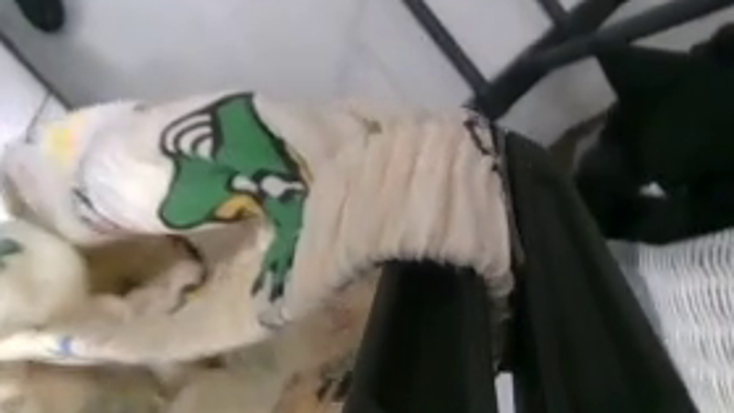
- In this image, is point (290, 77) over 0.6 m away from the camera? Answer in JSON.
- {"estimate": true}
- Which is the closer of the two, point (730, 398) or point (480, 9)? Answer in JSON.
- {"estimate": "point (730, 398)"}
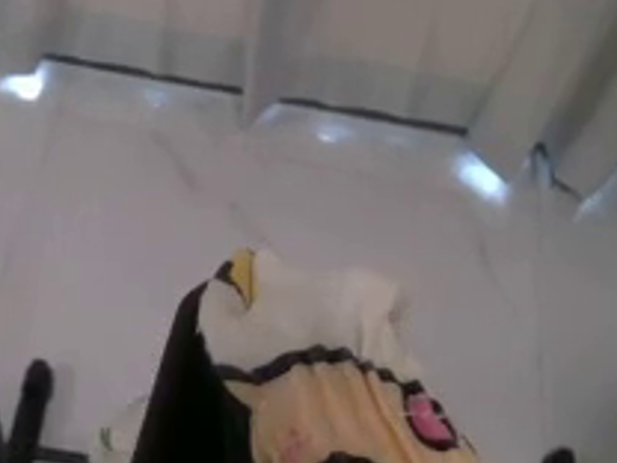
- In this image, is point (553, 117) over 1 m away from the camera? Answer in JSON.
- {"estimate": true}
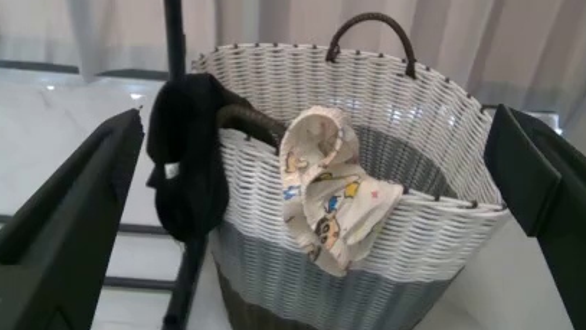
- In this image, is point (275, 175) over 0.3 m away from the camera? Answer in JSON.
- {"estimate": true}
